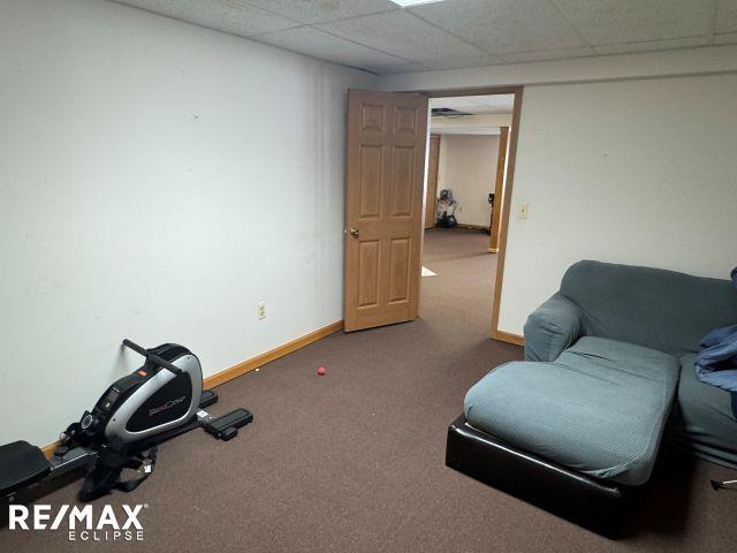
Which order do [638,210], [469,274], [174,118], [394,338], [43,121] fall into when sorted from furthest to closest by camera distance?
[469,274] → [394,338] → [638,210] → [174,118] → [43,121]

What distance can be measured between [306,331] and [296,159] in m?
1.37

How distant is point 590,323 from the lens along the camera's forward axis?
2.97m

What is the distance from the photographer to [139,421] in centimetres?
221

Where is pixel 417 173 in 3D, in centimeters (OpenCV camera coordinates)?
(43, -91, 397)

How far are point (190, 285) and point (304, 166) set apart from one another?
1251mm

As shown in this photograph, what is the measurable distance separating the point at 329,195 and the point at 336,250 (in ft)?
1.58

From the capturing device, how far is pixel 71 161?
2.13 metres

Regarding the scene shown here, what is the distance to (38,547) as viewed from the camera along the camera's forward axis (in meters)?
1.73

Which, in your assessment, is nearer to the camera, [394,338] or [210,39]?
[210,39]

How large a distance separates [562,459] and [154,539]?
1657 mm

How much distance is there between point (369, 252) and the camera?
387cm

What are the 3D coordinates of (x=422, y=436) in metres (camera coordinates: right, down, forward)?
(0.30, 0.88, 2.50)

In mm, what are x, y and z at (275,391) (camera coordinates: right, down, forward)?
(-603, 746, 2939)

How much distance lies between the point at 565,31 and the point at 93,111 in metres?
2.47

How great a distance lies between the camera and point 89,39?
6.89 ft

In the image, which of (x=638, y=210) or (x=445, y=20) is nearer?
(x=445, y=20)

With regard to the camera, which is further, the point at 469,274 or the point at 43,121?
the point at 469,274

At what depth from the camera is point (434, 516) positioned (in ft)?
6.31

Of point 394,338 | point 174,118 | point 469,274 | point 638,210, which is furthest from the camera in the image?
point 469,274

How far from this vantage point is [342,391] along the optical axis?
9.72 ft

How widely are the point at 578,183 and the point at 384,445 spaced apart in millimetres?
2336

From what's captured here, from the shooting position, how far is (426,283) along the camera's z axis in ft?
18.4
